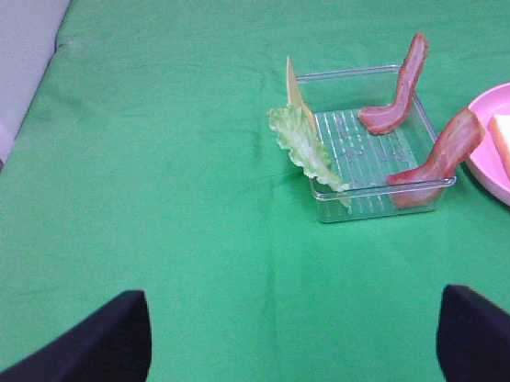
Q: Looking down the gripper's axis, how far ahead of the tips is the green lettuce leaf at column 303, row 150?
A: 314 millimetres
Q: The green lettuce leaf at column 303, row 150, relative to the gripper: left side or right side?
A: right
